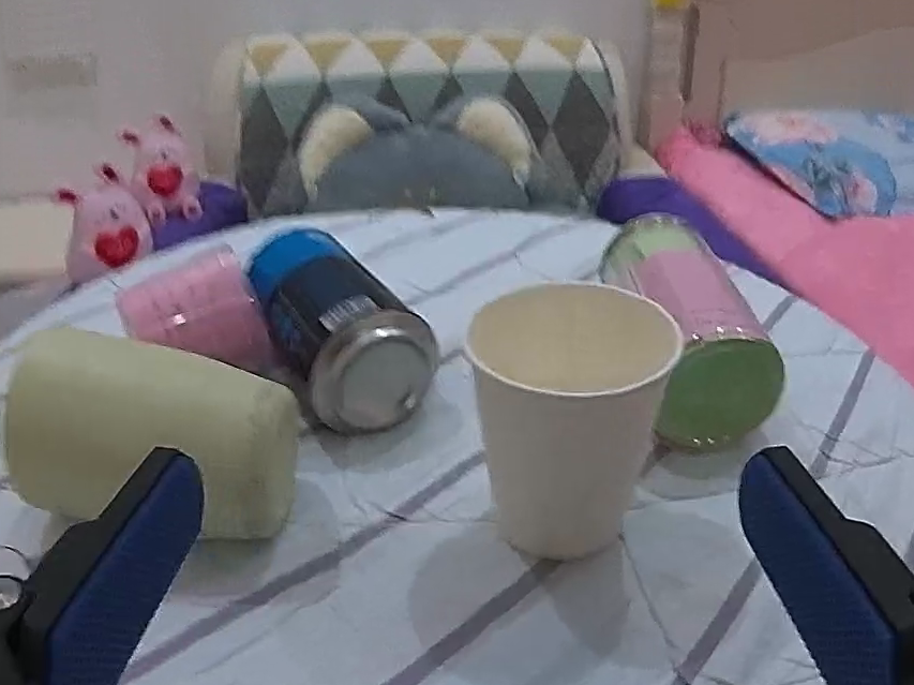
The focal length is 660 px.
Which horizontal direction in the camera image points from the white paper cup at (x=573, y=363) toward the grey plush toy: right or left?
Left
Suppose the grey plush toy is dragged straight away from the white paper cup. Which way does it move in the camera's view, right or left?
Left
